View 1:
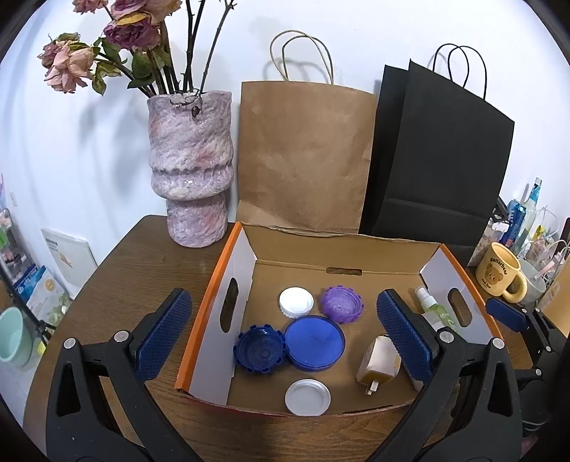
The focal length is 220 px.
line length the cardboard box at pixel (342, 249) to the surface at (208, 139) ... 235 mm.
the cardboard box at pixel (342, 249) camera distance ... 304 mm.
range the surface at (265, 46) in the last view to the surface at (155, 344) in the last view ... 386 mm.
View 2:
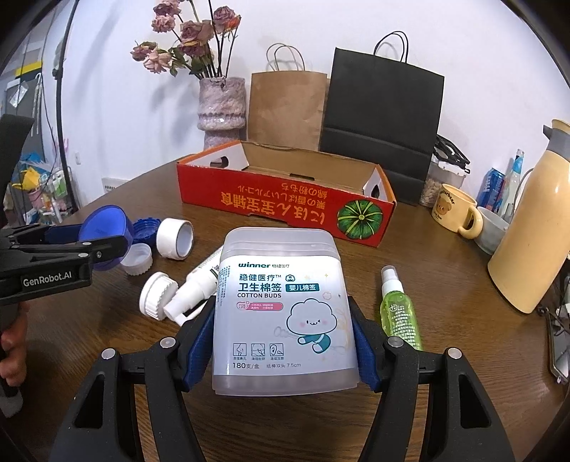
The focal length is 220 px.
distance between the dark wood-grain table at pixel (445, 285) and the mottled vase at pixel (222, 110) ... 569 mm.
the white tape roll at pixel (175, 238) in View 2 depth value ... 202 mm.
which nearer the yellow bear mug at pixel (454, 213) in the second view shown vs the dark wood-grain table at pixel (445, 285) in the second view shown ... The dark wood-grain table.
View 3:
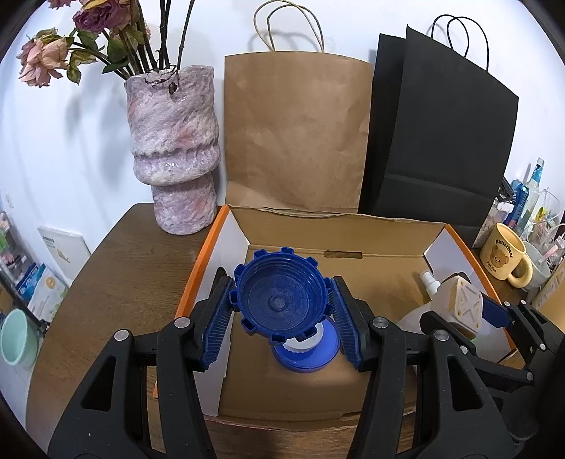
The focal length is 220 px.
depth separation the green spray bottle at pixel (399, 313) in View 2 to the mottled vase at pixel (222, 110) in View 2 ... 296 mm.
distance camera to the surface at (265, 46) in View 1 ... 263 mm.
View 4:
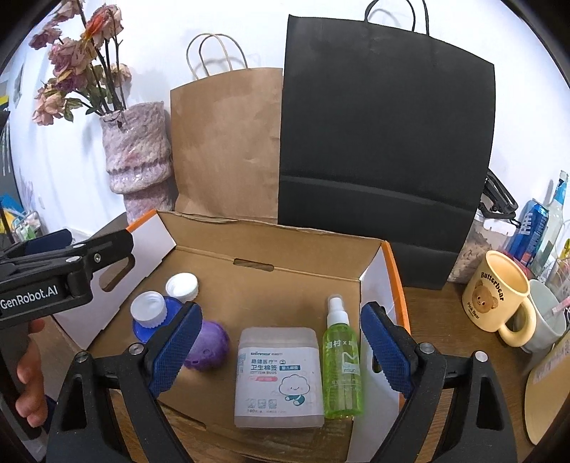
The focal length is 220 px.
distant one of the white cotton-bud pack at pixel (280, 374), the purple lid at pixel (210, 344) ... The purple lid.
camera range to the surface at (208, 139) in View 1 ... 251 mm.
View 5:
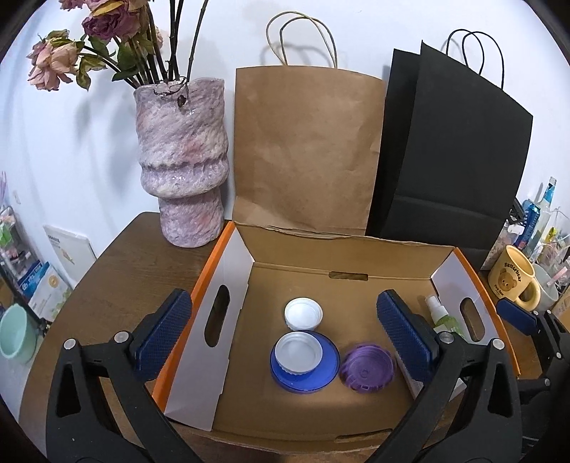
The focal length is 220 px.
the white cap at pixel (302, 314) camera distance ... 219 mm.
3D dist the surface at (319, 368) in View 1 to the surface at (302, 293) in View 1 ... 100 mm.
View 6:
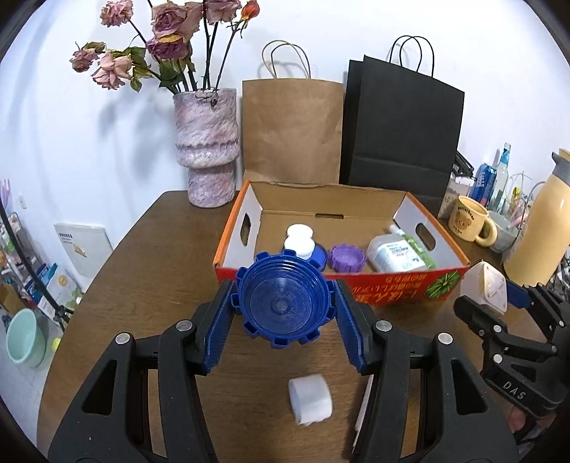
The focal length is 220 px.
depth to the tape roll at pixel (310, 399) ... 130 mm.
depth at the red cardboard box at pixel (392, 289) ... 228 mm.
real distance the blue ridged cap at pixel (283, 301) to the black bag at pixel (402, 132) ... 393 mm.
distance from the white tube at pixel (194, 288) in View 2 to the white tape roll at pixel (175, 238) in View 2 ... 64 mm.
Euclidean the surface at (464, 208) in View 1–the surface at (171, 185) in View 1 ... 447 mm.
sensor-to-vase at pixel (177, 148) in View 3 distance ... 223 mm.
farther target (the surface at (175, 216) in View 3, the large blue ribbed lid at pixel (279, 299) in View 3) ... The surface at (175, 216) in View 3.
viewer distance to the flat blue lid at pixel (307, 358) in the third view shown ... 164 mm.
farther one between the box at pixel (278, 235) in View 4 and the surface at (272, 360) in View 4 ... The box at pixel (278, 235) in View 4.
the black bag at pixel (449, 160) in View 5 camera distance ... 206 mm.
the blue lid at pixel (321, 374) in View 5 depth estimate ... 162 mm.
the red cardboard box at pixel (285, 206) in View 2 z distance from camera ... 287 mm.
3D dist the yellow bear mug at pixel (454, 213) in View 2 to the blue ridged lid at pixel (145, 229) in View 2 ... 540 mm.
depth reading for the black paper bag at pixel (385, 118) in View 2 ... 367 mm.
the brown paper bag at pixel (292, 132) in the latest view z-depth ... 393 mm.
